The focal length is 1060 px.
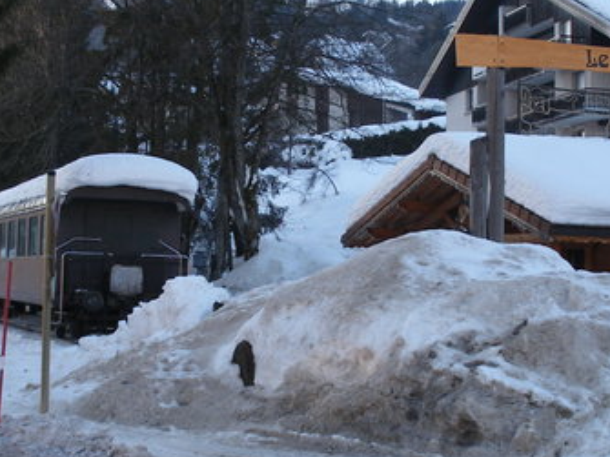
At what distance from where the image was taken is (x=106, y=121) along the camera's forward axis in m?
34.7

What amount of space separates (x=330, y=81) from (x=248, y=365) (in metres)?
20.6

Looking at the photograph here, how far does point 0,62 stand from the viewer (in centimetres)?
2000

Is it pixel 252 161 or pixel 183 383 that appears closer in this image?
pixel 183 383

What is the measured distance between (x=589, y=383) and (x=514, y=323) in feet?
2.87

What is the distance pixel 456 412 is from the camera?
8.37 metres

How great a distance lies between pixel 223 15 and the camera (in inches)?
1169

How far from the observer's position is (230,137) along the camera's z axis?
100ft

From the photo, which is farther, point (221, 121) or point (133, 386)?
point (221, 121)

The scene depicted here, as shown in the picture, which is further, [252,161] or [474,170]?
[252,161]

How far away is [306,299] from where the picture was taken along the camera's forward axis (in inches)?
406

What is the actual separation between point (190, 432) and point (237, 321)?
2.18 meters

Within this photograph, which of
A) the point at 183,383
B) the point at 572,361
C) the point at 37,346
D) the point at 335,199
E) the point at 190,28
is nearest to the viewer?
the point at 572,361

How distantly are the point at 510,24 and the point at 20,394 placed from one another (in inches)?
1290

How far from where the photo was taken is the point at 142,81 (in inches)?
1295

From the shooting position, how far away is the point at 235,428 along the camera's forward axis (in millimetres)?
9365

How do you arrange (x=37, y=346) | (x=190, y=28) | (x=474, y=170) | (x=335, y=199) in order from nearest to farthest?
(x=474, y=170) → (x=37, y=346) → (x=190, y=28) → (x=335, y=199)

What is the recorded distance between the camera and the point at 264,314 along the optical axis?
10445 mm

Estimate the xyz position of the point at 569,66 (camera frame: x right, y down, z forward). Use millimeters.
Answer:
(3604, -2212, 14499)

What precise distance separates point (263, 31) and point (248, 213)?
17.6ft

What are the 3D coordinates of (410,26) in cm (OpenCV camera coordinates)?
(302, -578, 3035)

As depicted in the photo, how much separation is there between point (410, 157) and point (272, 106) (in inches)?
404

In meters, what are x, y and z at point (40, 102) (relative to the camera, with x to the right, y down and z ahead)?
(-8.12, -3.86, 32.51)
